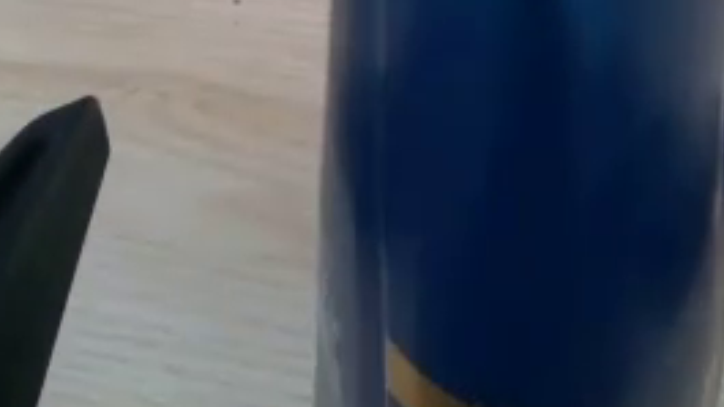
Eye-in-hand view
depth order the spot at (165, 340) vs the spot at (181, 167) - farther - the spot at (181, 167)
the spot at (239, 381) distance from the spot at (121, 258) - 2 inches
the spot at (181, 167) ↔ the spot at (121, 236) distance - 1 inch
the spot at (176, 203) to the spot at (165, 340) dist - 2 inches
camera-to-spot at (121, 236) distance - 9 inches
